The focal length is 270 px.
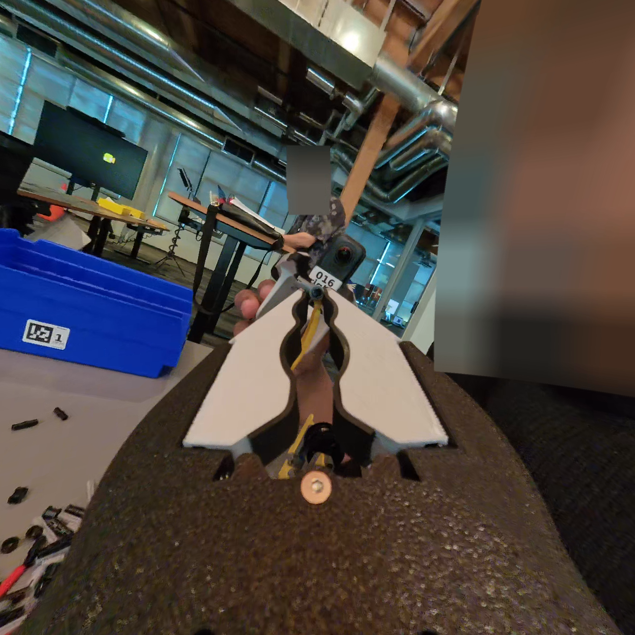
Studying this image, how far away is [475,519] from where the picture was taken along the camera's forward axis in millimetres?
48

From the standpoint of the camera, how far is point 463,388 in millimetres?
325

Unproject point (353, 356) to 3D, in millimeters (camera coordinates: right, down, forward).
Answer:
(12, 13, 90)

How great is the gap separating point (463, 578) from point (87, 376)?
428 mm

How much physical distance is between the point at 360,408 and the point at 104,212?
3960mm

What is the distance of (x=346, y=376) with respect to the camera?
0.081m

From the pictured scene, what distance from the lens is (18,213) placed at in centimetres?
231.2

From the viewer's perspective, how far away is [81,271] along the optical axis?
0.475 m

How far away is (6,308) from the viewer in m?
0.303

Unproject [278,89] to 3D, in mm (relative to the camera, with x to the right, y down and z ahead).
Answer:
(-542, -3187, 3718)

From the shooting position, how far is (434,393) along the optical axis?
0.076m

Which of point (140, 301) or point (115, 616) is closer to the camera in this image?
point (115, 616)

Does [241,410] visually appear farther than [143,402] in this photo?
No

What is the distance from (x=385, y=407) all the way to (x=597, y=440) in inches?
9.03

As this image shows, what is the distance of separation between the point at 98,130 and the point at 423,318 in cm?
624.0

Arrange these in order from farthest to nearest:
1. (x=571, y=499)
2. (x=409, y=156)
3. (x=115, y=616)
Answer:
(x=409, y=156) > (x=571, y=499) > (x=115, y=616)

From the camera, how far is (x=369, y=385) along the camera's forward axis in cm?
7.9
